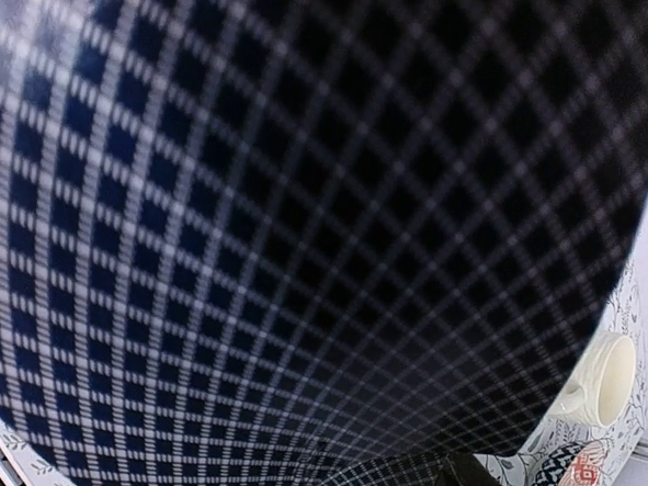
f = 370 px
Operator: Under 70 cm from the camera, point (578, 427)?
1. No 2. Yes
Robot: 2.
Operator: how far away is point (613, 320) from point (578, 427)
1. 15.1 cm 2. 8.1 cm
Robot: 1.
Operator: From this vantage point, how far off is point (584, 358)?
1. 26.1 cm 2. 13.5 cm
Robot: 1.
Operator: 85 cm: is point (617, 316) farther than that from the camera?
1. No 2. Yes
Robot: 1.
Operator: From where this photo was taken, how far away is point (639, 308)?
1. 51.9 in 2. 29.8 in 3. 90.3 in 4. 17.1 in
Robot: 4.
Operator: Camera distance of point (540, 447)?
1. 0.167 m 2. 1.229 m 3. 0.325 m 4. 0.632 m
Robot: 3.
